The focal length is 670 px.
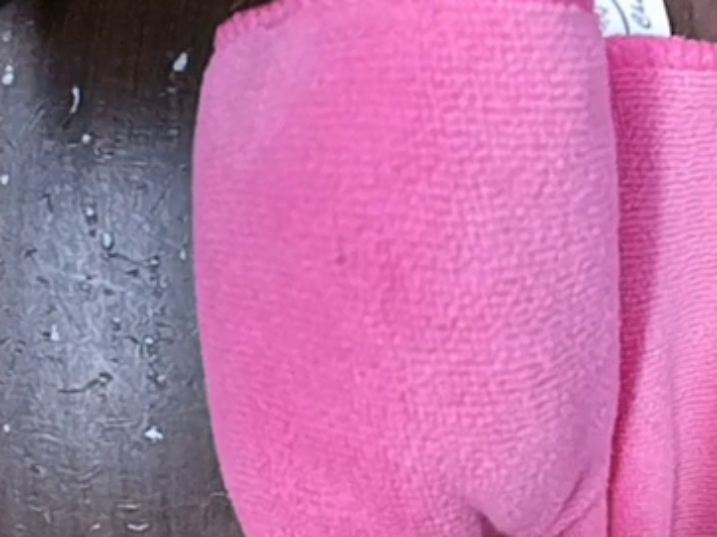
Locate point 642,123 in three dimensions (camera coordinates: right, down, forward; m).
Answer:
(0.051, -0.025, 0.112)

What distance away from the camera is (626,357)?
11.6cm

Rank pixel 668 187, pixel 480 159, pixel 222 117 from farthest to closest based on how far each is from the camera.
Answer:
pixel 668 187 → pixel 222 117 → pixel 480 159

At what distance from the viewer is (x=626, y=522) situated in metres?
0.118

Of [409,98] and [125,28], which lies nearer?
[409,98]

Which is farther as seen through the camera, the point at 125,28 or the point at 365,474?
the point at 125,28

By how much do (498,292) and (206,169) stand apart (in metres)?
0.046

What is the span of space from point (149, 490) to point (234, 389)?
6.1cm

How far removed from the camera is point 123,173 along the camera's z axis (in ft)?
0.414

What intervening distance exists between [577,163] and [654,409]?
6.6 centimetres

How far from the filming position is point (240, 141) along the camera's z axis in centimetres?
8.8

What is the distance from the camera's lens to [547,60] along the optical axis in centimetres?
7.2

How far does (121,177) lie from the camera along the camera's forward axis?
126 mm

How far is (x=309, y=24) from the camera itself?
8.0cm

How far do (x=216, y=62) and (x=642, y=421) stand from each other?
0.099m

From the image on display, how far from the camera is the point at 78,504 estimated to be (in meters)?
0.133

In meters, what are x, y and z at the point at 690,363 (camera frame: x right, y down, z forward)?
(0.064, 0.019, 0.119)

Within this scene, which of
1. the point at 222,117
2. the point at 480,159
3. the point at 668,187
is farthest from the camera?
the point at 668,187

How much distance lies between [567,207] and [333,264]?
2.8 centimetres

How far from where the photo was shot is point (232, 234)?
8.8cm

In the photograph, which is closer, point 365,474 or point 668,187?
point 365,474

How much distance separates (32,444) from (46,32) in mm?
89

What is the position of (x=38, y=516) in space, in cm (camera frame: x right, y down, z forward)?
(-7.2, 5.7, 13.4)
